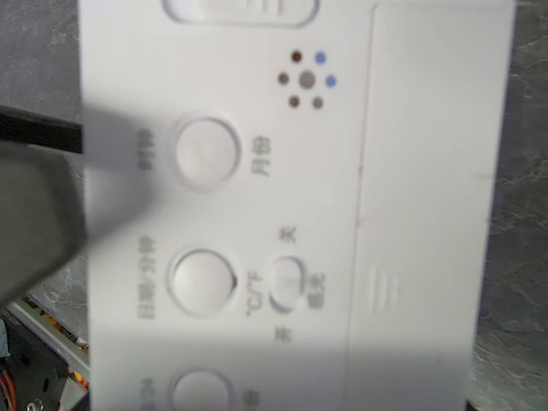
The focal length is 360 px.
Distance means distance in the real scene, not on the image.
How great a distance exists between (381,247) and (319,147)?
0.021 m

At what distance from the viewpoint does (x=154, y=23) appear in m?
0.059

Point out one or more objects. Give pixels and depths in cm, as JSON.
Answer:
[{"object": "closed cover panel", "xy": [426, 190], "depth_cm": 6.4}]

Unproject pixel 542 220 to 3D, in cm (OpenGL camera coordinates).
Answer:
(13.3, -0.7, -18.1)

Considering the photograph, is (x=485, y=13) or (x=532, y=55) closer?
(x=485, y=13)

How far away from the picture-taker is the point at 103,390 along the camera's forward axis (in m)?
0.071

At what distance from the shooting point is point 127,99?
6.0cm

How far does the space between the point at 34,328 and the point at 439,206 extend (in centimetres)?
37.5

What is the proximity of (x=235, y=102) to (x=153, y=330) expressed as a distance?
4.2 centimetres

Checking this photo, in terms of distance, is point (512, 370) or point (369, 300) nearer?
point (369, 300)

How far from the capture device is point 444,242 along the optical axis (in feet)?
0.216

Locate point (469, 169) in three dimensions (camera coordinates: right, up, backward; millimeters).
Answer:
(34, 6, -64)

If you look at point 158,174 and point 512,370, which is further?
point 512,370

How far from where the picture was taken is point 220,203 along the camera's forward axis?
2.51 inches

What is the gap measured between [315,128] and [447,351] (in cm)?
4.7

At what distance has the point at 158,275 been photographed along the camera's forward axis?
65mm

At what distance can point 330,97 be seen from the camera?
0.200 feet

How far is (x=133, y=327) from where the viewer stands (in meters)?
0.067
